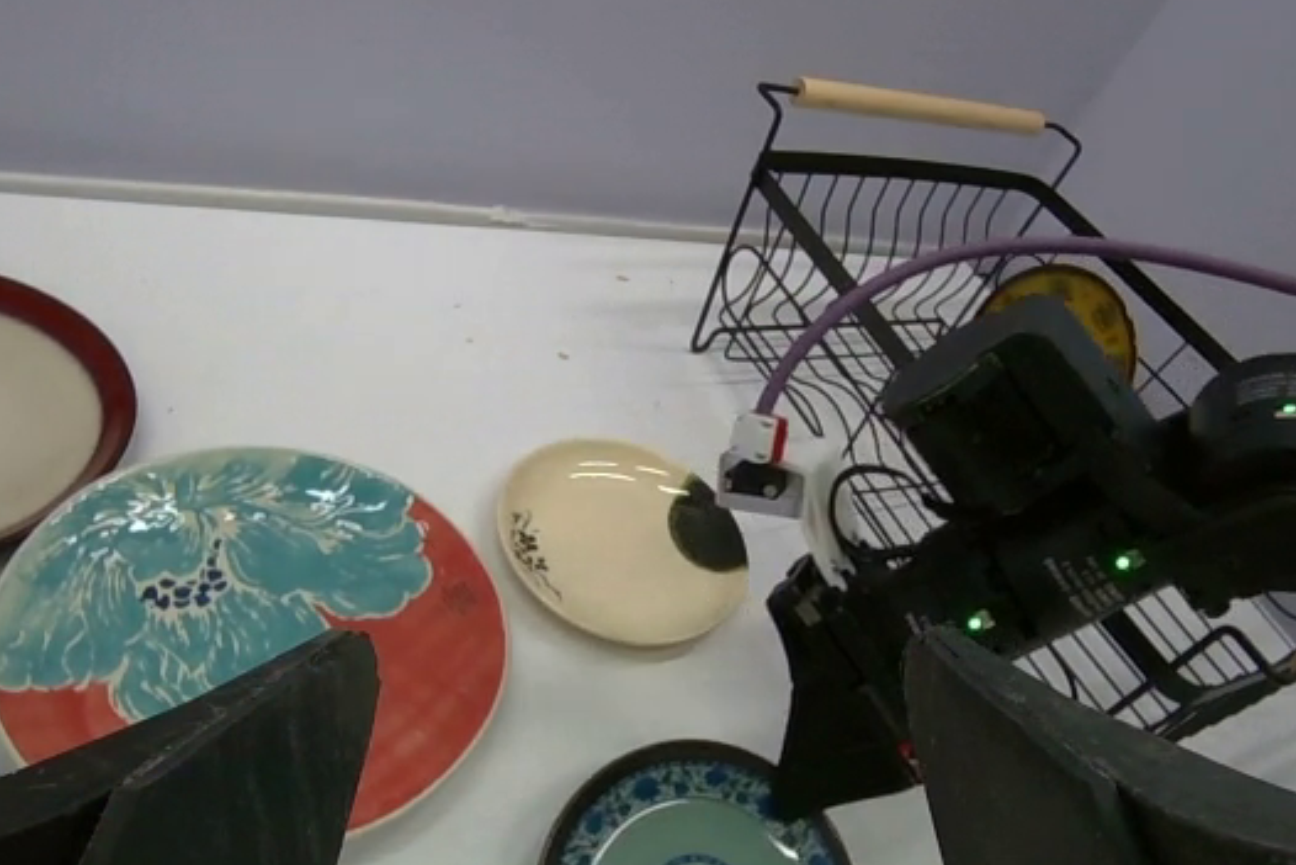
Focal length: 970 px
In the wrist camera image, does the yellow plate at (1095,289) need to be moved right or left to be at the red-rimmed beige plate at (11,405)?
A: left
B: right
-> A
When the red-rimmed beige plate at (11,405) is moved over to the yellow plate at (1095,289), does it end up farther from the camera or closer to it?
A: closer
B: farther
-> B
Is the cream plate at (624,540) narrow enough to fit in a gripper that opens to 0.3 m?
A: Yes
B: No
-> A
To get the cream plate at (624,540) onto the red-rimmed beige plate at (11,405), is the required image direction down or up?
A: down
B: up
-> B
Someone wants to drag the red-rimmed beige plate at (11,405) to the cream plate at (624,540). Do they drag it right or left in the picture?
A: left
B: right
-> B
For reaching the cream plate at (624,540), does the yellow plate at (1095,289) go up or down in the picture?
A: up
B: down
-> B
